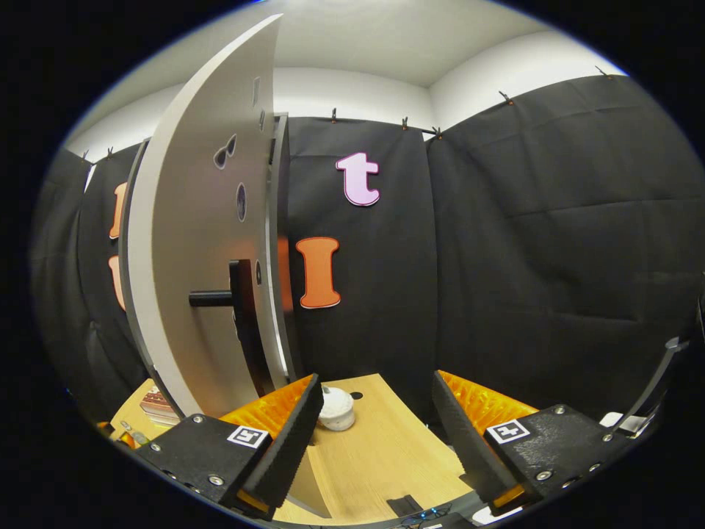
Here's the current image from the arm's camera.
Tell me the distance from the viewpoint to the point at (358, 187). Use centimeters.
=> 110.6cm
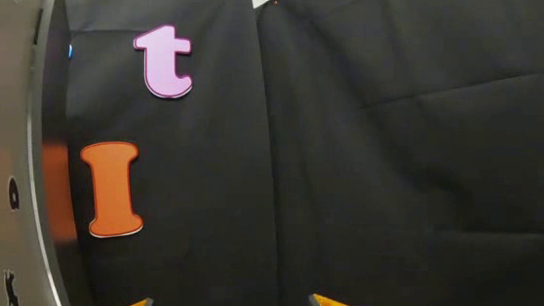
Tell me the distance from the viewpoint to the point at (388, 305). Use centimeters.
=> 83.8cm
